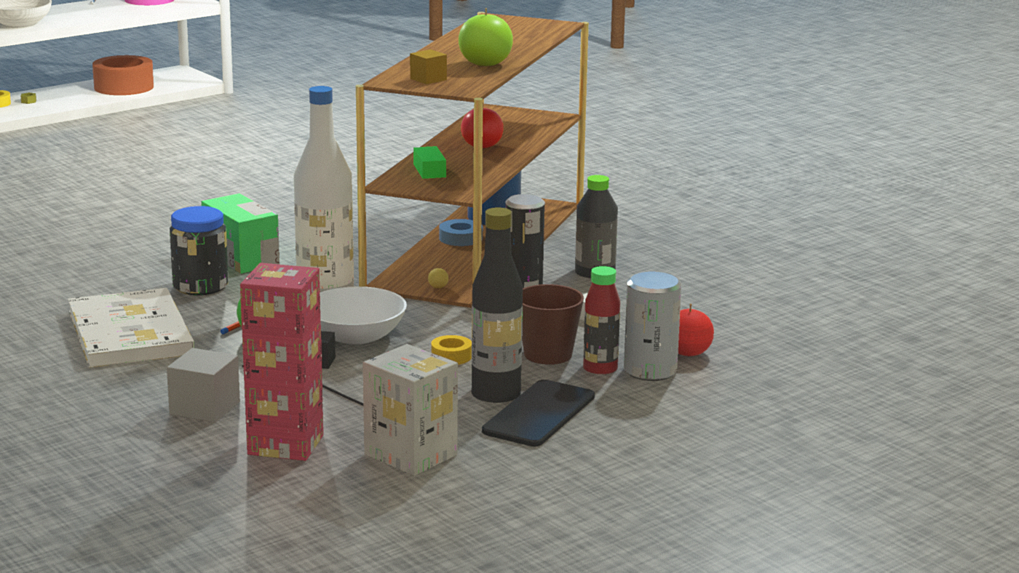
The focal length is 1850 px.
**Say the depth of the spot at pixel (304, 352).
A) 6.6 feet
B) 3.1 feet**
A

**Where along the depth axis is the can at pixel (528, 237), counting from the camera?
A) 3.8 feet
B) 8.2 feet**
B

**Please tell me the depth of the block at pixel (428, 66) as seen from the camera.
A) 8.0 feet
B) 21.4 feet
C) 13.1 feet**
A

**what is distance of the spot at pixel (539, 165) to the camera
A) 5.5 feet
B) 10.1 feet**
B

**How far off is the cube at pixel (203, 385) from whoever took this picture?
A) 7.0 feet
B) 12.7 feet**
A

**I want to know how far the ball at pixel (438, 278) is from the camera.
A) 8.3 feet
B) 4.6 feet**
A

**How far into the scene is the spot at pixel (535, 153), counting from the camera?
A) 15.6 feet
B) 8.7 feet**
B

